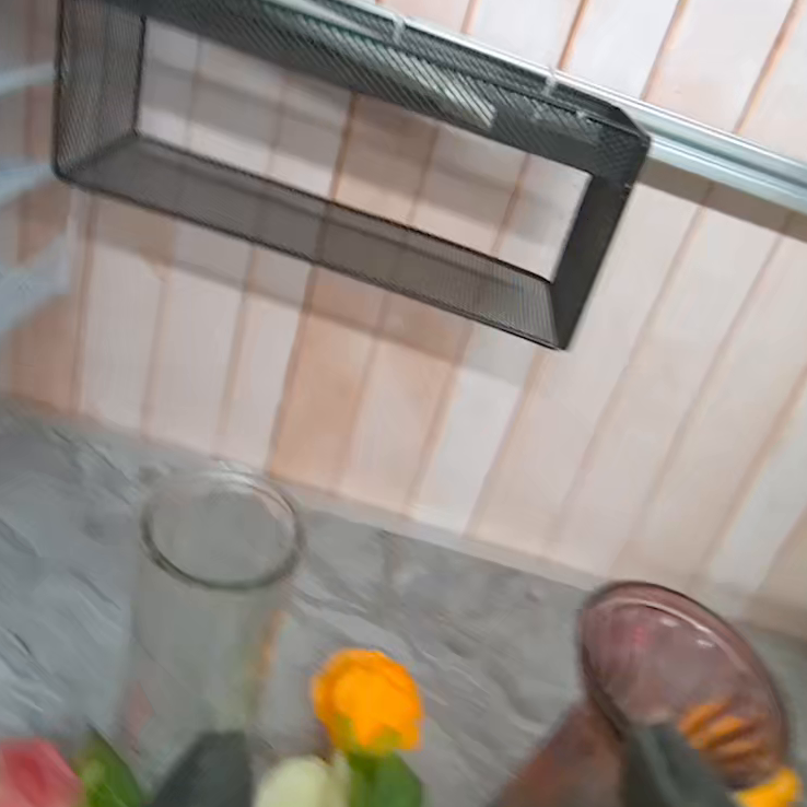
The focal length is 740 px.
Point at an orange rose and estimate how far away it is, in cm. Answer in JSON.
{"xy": [370, 710], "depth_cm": 44.1}
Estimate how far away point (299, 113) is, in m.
0.562
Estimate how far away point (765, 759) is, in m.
0.290
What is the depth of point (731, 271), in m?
0.585
